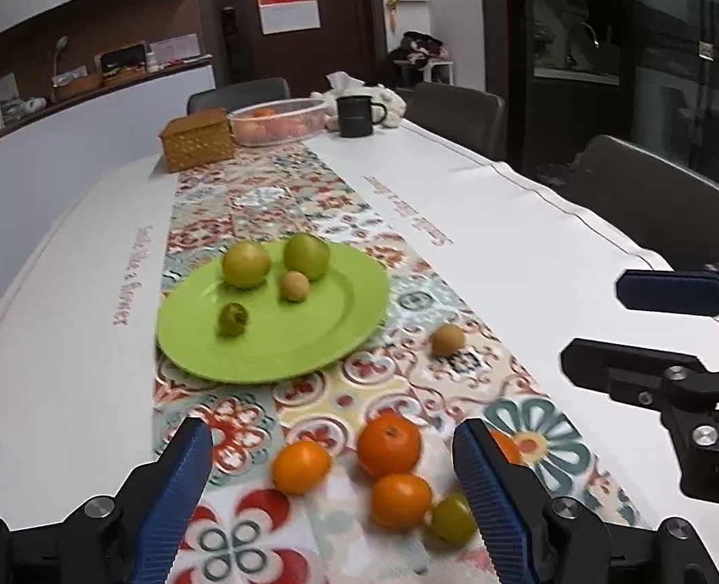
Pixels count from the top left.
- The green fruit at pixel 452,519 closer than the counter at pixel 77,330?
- Yep
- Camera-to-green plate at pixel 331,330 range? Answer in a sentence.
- In camera coordinates, the green plate at pixel 331,330 has a depth of 0.356 m.
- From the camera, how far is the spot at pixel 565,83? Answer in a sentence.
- The camera is separated from the spot at pixel 565,83 by 1.907 m.
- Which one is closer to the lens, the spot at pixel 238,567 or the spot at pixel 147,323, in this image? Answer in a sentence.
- Between the spot at pixel 238,567 and the spot at pixel 147,323, the lens is nearest to the spot at pixel 238,567.
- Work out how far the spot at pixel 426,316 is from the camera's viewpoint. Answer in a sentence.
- Relative to the camera, the spot at pixel 426,316 sits at a depth of 0.379 m.
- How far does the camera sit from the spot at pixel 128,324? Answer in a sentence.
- The spot at pixel 128,324 lies at roughly 0.398 m from the camera.
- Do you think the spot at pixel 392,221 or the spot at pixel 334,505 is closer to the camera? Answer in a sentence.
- Checking the spot at pixel 392,221 against the spot at pixel 334,505, the one with less depth is the spot at pixel 334,505.
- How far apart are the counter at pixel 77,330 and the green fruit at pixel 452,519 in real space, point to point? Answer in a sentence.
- The straight-line distance between the counter at pixel 77,330 and the green fruit at pixel 452,519 is 0.425 m.
